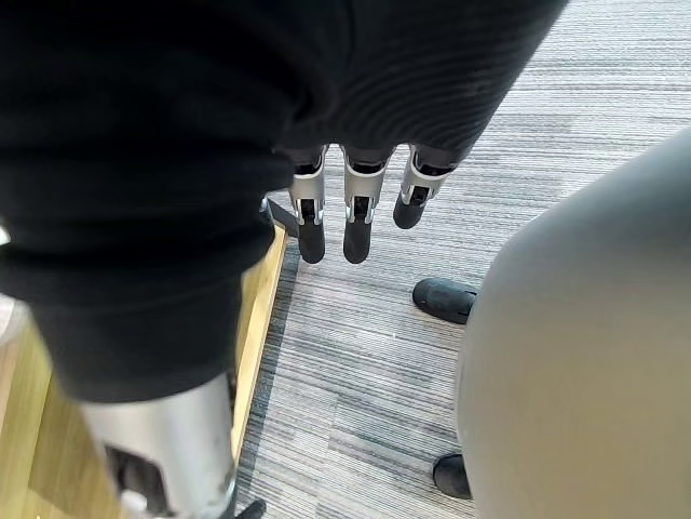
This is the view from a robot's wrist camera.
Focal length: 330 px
Between pixel (x=614, y=492) and pixel (x=296, y=302), the greater distance from the camera belongs to pixel (x=296, y=302).
Along the camera's viewing axis, pixel (x=568, y=158) is 0.499 metres out.
Of pixel (x=305, y=320) and pixel (x=636, y=364), the shallower in depth is pixel (x=636, y=364).
Judging by eye, pixel (x=443, y=142) is 0.085 metres from the camera.
